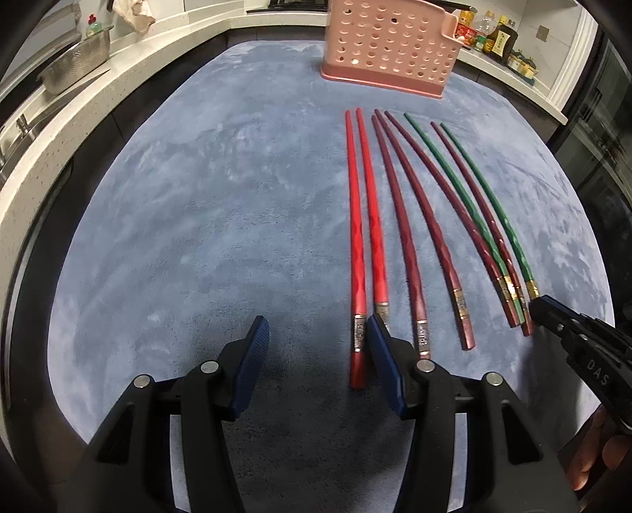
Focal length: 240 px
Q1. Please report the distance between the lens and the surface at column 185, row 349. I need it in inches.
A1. 4.5 inches.

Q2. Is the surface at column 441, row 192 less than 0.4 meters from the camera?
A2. Yes.

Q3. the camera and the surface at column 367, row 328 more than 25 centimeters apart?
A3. No.

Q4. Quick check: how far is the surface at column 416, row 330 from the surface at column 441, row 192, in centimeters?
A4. 11.8 centimeters.

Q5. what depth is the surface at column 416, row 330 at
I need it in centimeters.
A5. 12.6 centimeters.

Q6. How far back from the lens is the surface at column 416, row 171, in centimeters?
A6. 18.6 centimeters.

